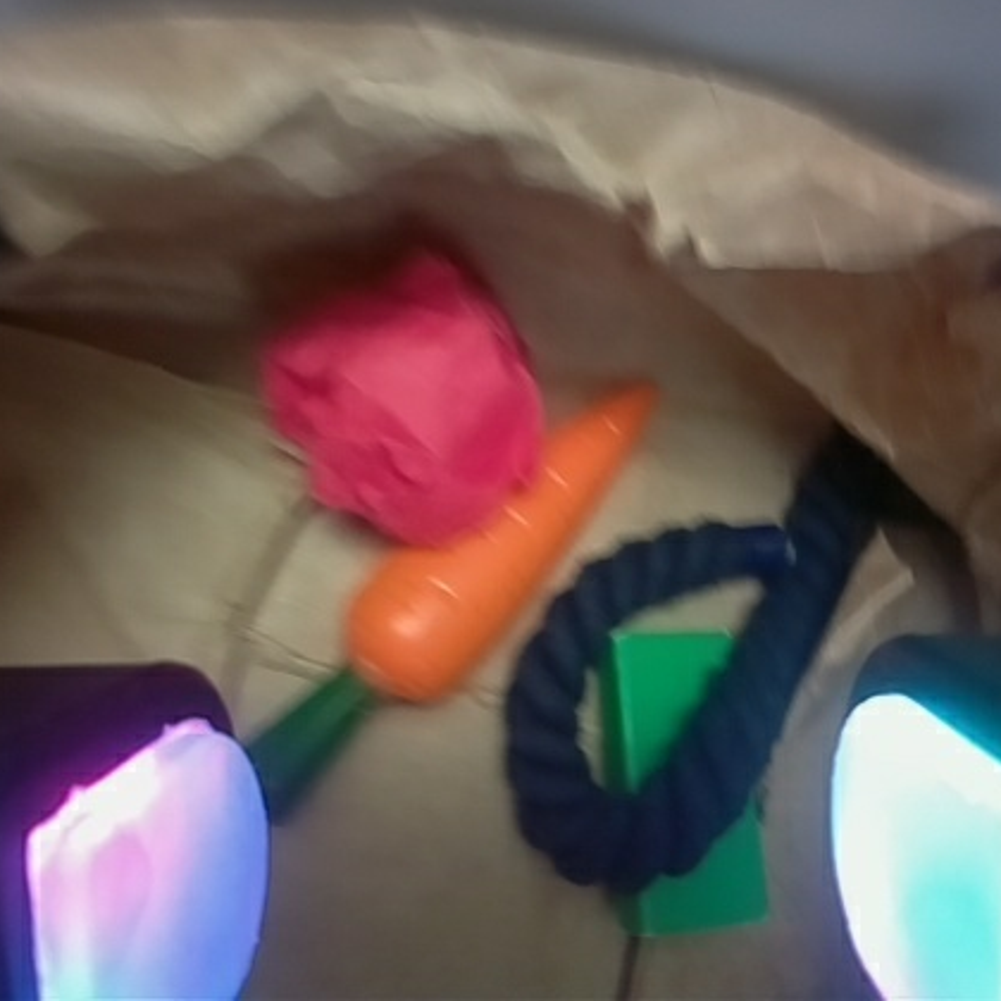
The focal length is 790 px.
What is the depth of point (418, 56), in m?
0.101
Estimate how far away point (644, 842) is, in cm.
15.0
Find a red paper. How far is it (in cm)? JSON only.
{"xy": [403, 392], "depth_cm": 14.2}
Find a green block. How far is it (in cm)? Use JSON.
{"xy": [654, 680], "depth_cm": 17.1}
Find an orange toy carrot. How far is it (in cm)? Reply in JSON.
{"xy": [430, 613], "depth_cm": 15.7}
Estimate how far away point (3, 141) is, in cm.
9.0
